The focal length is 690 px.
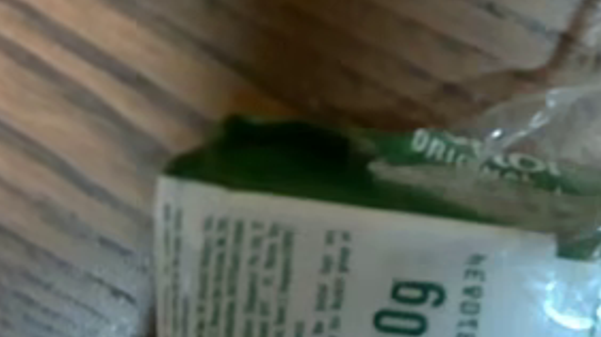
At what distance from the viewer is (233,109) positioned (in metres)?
0.088

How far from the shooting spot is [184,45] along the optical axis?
0.284ft

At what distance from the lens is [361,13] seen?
8.2 cm

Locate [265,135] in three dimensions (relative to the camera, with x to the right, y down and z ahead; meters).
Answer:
(-0.004, -0.004, 0.087)

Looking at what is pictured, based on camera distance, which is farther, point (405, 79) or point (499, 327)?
point (405, 79)

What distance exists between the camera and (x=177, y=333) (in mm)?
68

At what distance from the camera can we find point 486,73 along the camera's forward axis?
81 mm

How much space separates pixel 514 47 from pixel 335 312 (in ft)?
0.127

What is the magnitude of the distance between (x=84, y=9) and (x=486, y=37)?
0.158 feet

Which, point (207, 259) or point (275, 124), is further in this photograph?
point (275, 124)

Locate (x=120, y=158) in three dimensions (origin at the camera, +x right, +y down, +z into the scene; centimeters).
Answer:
(-2.2, -0.1, 9.2)

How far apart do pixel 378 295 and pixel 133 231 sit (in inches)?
1.64

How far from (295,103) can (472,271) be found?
1.33 inches

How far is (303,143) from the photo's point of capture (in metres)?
0.085

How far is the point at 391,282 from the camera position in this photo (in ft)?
0.207

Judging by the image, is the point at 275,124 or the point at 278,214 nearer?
the point at 278,214

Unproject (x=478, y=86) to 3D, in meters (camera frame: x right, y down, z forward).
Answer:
(0.022, -0.010, 0.082)

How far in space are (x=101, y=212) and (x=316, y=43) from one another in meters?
0.035

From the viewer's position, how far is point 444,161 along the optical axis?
0.081 meters

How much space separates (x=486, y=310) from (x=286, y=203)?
2.1 centimetres

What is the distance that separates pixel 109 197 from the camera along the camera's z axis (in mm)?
93
